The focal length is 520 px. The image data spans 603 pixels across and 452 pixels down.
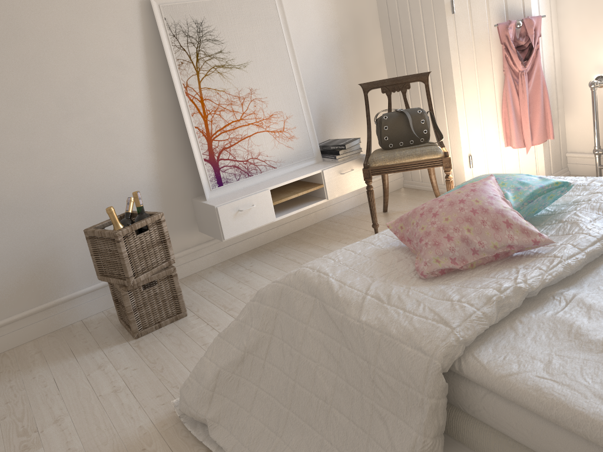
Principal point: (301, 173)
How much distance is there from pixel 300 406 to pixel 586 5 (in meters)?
3.06

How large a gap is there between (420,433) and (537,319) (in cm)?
36

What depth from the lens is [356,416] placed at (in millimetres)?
1265

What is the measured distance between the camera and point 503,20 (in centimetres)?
329

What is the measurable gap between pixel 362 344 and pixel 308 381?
0.27m

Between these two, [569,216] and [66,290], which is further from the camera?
[66,290]

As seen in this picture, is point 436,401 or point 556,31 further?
point 556,31

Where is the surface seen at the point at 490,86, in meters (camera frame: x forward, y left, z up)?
(3.41, -1.24, 0.57)

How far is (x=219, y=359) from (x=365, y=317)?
68 centimetres

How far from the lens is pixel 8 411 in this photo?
2.08 meters

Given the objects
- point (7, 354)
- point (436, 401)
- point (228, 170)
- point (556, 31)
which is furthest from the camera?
point (556, 31)

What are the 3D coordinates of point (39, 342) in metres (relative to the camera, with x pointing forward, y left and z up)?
(2.63, 1.33, -0.85)

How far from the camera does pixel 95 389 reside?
2.11 meters

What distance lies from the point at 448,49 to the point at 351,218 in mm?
1293

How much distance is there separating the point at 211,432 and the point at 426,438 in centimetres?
85

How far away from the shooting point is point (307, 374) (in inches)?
57.0

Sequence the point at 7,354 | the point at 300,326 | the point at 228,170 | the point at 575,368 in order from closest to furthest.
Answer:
the point at 575,368, the point at 300,326, the point at 7,354, the point at 228,170

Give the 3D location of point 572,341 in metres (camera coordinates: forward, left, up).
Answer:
(1.07, -0.56, -0.35)

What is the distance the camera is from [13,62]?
8.30ft

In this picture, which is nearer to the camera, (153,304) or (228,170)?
(153,304)

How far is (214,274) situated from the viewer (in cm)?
307

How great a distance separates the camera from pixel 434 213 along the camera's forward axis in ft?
4.97

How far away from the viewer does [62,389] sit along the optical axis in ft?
7.10
